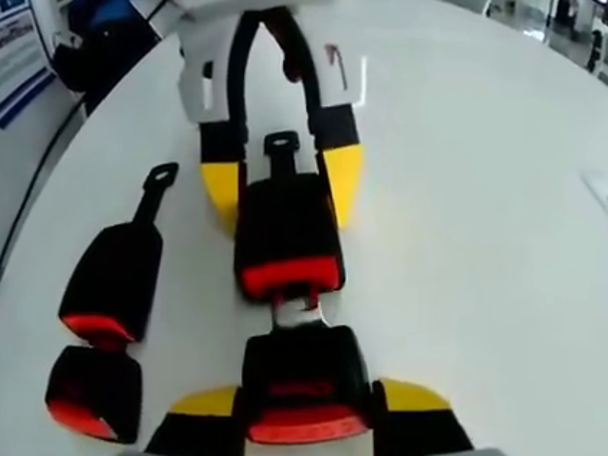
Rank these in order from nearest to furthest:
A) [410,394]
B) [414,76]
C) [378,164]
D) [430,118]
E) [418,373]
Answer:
1. [410,394]
2. [418,373]
3. [378,164]
4. [430,118]
5. [414,76]

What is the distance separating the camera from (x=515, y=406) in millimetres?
102

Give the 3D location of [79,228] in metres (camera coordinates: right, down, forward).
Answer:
(-0.194, -0.004, 0.211)

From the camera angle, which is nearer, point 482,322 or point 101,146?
point 482,322

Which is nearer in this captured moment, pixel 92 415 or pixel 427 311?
pixel 92 415

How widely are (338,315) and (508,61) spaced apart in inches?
23.67

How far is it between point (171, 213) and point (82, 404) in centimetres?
14.5

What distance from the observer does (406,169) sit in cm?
21.5

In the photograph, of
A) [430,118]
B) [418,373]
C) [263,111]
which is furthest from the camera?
[263,111]

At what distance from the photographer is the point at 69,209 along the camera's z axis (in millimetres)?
230

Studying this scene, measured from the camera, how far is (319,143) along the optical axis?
15.1cm

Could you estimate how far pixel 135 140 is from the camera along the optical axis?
0.956 ft

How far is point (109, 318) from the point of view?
0.121 m

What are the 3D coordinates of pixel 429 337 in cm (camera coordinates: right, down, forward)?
(6.2, 5.3, 13.4)

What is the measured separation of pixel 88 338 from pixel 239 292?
0.093 meters

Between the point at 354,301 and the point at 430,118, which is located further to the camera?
the point at 430,118

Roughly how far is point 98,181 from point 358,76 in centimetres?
25.8

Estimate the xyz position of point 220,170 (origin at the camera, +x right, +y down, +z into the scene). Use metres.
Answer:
(-0.044, -0.031, 0.156)

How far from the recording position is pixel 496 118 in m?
0.266

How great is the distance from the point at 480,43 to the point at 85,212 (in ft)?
2.476

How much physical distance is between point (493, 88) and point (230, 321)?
418 millimetres

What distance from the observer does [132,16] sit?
0.703m

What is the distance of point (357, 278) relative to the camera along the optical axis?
0.160 meters
